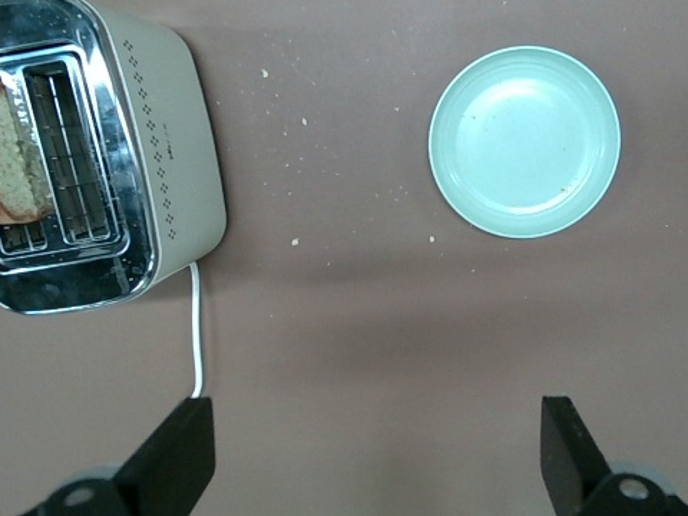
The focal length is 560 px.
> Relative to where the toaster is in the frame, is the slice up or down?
Down.
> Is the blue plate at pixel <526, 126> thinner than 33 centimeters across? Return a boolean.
True
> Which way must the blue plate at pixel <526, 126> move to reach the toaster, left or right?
Left.
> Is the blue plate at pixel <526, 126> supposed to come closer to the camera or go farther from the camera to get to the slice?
Closer.
